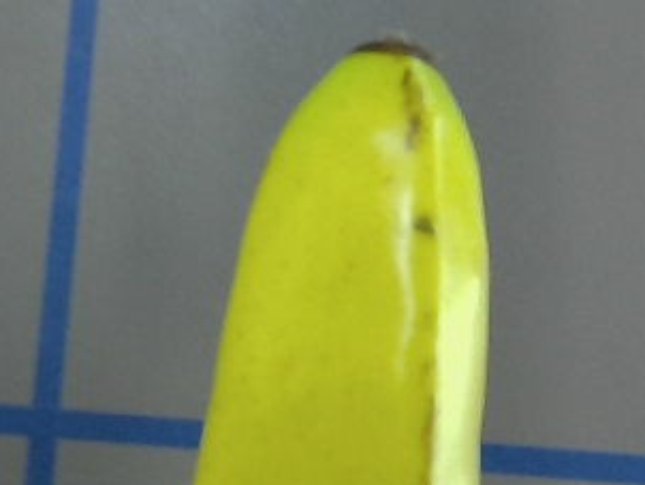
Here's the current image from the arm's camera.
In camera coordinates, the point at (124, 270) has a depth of 34.5 cm.
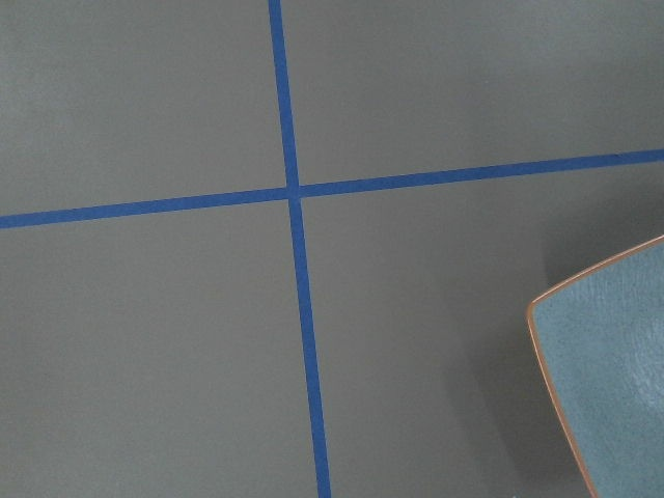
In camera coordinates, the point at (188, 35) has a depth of 39.7 cm.
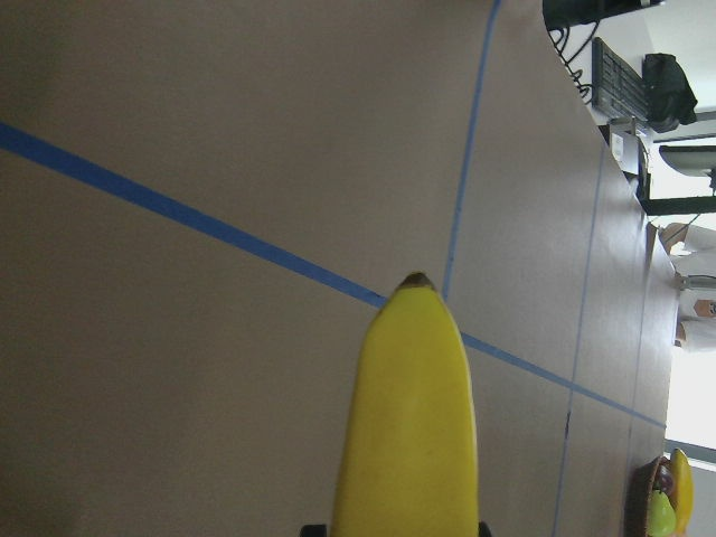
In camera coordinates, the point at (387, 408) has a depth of 14.0 cm.
